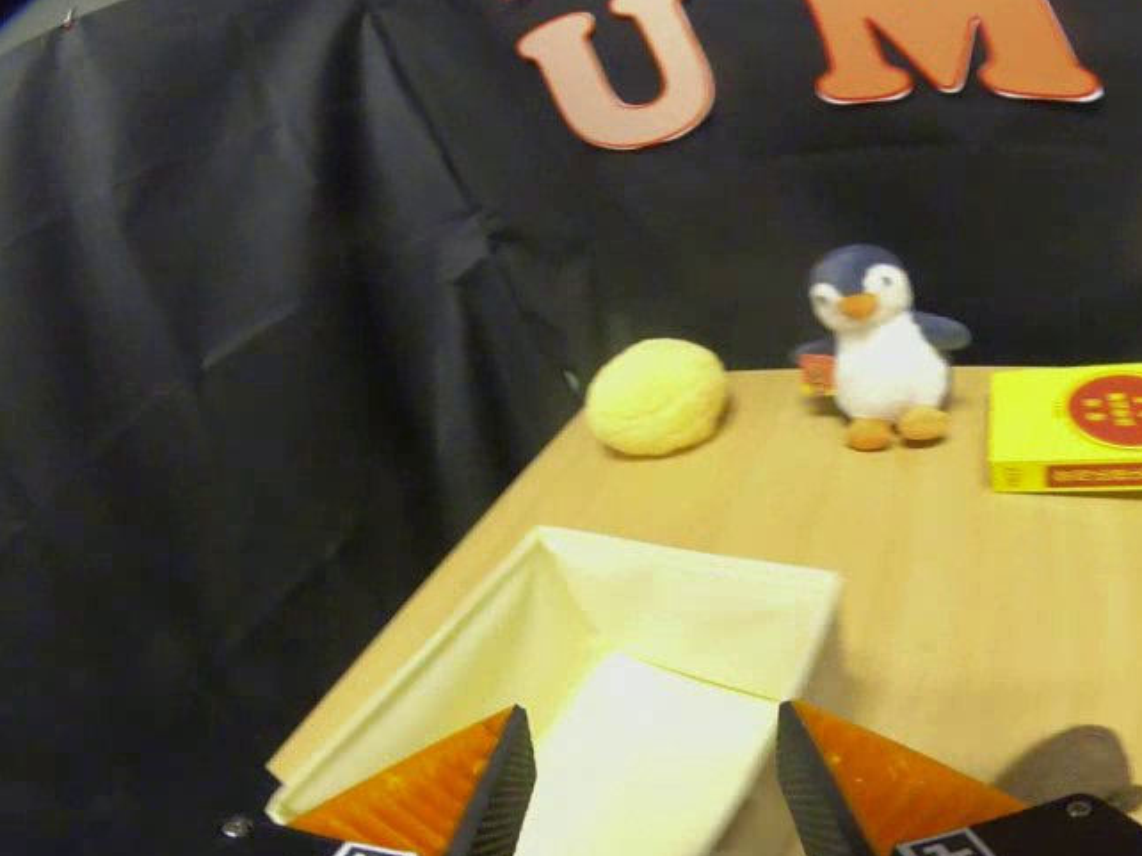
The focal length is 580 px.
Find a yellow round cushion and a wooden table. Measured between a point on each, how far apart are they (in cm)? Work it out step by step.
Yellow round cushion: pixel (653, 395), depth ≈ 61.4 cm
Wooden table: pixel (1052, 614), depth ≈ 33.3 cm
Offset across the image ≈ 35.2 cm
Depth offset = 61.4 - 33.3 = 28.1 cm
Distance = √(offset across the image² + depth offset²) = √(35.2² + 28.1²) = 45.0 cm
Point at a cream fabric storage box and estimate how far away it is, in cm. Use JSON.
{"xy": [682, 570], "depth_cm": 29.1}
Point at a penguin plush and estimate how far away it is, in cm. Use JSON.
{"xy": [884, 347], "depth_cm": 52.6}
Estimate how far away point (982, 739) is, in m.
0.280
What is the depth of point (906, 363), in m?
0.522
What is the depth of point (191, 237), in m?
0.624
